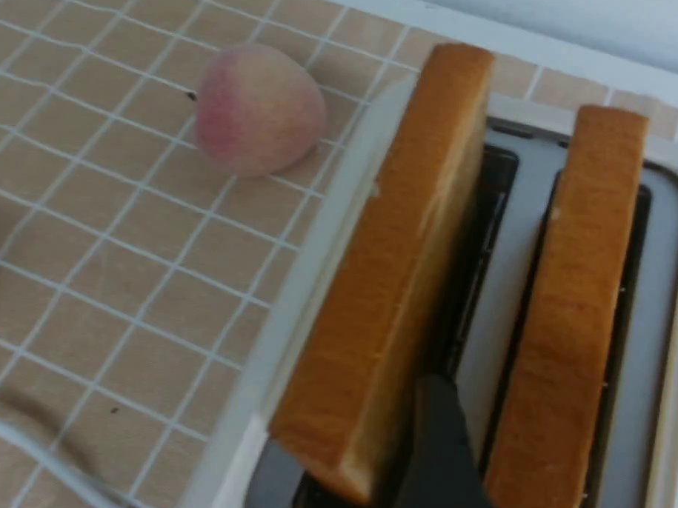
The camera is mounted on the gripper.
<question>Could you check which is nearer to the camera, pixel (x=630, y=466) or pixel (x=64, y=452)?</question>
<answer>Pixel (x=630, y=466).</answer>
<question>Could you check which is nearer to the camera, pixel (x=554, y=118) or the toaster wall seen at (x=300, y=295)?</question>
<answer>The toaster wall seen at (x=300, y=295).</answer>
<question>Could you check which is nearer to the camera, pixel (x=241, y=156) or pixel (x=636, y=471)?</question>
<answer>Pixel (x=636, y=471).</answer>
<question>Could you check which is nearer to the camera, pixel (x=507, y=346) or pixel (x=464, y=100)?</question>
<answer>Pixel (x=464, y=100).</answer>
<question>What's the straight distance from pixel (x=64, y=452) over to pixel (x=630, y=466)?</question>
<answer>274 millimetres.</answer>
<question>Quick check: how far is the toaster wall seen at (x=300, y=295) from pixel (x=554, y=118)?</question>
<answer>108 millimetres.</answer>
